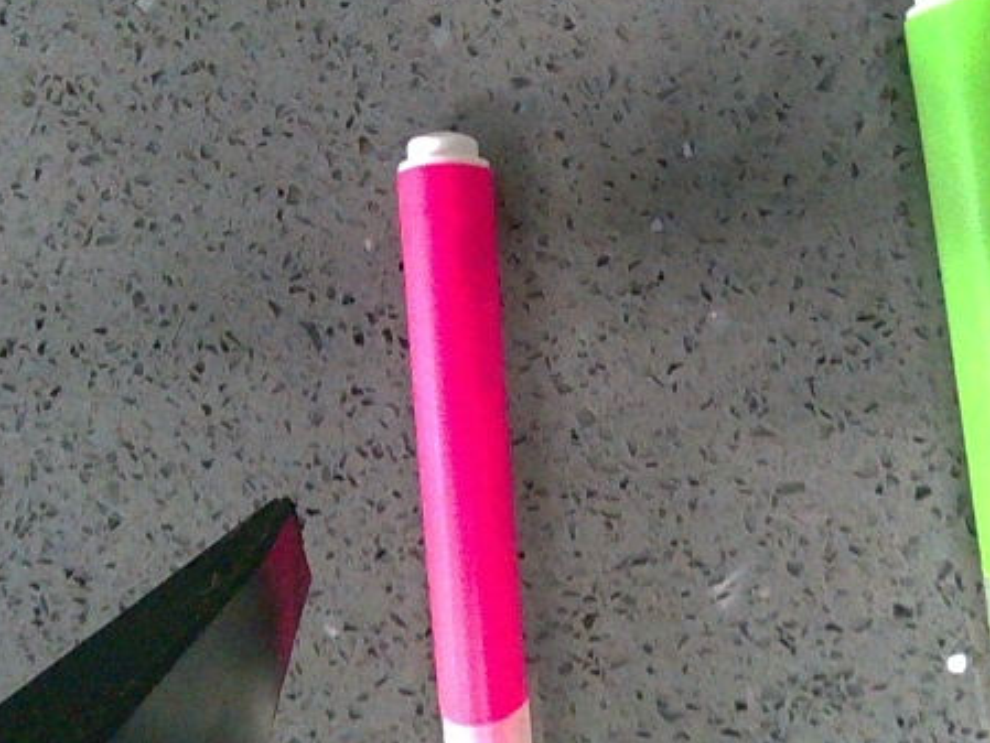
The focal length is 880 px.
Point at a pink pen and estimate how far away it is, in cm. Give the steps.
Pixel: (446, 179)
Edge pixels: (421, 496), (511, 489)
Apparent span = √((511 - 421)² + (496 - 489)²) = 90 px
True span ≈ 1.5 cm
Distance = focal length · true span / apparent span = 880 · 1.5 / 90 = 14.7 cm
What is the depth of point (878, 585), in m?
0.147
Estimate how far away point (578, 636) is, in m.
0.152
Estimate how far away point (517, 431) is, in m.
0.152
